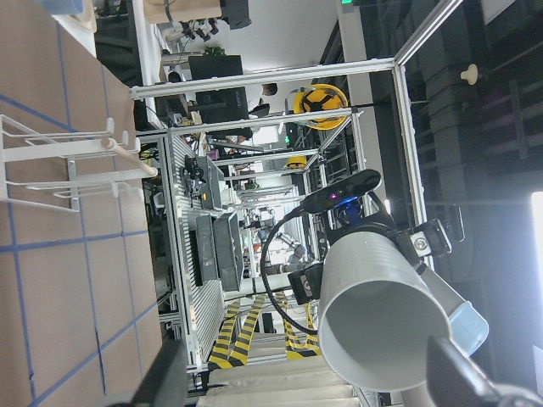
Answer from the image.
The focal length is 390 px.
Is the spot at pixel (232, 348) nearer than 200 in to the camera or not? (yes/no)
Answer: yes
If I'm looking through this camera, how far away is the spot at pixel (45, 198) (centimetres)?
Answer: 70.2 cm
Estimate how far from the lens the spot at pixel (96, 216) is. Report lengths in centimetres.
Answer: 91.3 cm
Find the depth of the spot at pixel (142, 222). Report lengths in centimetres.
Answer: 126.7 cm
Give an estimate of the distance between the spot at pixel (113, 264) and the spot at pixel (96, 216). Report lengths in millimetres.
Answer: 141 mm
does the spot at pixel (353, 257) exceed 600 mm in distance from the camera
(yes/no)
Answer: no
